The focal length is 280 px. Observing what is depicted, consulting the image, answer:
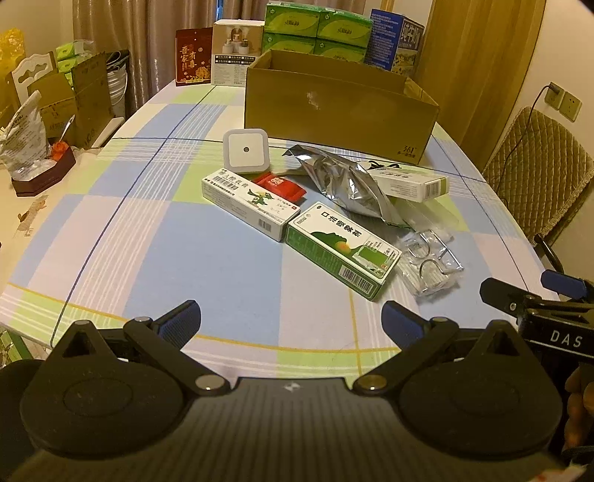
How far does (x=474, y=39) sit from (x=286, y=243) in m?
0.972

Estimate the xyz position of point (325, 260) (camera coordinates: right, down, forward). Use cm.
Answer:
(3.4, 2.5, 27.9)

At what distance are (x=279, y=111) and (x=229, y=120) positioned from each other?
0.132 meters

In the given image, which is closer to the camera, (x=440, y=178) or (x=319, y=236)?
(x=319, y=236)

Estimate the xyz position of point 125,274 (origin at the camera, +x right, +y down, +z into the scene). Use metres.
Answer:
(-0.173, 0.040, 0.249)

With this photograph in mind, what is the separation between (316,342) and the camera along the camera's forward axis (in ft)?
0.758

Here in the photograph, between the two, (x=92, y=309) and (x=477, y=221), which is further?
(x=477, y=221)

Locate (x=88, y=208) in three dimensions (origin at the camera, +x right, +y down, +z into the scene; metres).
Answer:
(-0.280, -0.038, 0.304)

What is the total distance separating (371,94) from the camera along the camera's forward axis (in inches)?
15.56

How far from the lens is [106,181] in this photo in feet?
1.140

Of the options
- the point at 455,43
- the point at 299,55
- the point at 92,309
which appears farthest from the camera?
the point at 455,43

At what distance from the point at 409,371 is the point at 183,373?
0.198 feet

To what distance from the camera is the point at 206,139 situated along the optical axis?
45.4cm

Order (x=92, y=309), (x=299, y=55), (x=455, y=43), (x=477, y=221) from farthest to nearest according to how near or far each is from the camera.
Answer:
(x=455, y=43) > (x=299, y=55) > (x=477, y=221) > (x=92, y=309)

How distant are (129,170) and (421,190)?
41.6cm

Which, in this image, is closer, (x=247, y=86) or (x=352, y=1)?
(x=247, y=86)

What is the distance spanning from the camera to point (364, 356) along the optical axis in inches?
8.85

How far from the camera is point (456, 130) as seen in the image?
88.7 centimetres

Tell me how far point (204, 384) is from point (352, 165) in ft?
1.021

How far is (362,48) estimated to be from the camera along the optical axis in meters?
0.573

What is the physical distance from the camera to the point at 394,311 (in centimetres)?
11.8

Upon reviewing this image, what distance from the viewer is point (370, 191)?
0.306 m

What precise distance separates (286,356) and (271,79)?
395 mm
